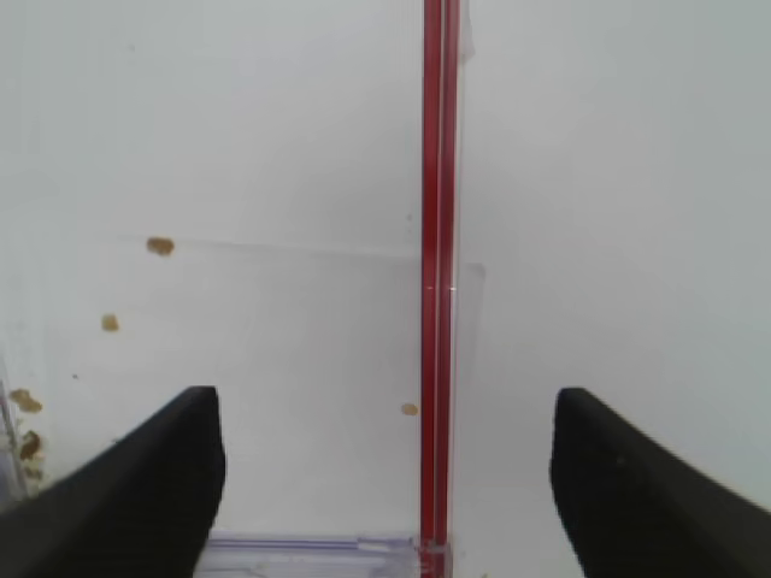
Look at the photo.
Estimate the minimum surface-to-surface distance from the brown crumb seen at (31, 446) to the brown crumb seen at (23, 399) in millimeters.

9

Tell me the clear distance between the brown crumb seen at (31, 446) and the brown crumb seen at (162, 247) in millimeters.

89

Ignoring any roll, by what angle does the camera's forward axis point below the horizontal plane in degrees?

71

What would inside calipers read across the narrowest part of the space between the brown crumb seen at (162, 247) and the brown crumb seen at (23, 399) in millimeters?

75

